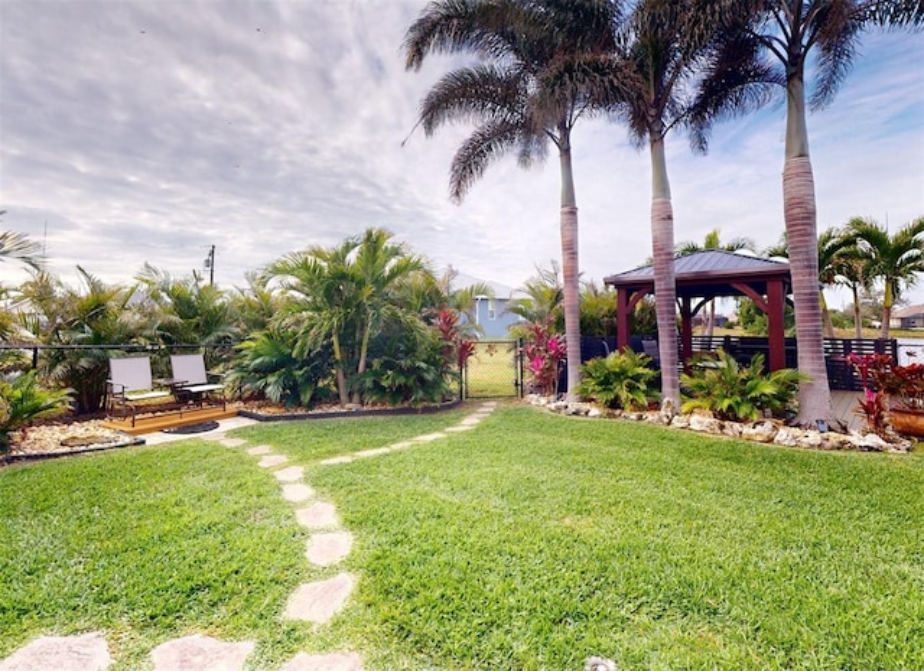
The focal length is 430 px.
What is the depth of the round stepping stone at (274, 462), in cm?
476.2
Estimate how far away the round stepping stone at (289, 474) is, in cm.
429.7
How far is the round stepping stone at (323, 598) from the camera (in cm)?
223.8
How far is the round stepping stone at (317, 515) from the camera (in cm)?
327.7
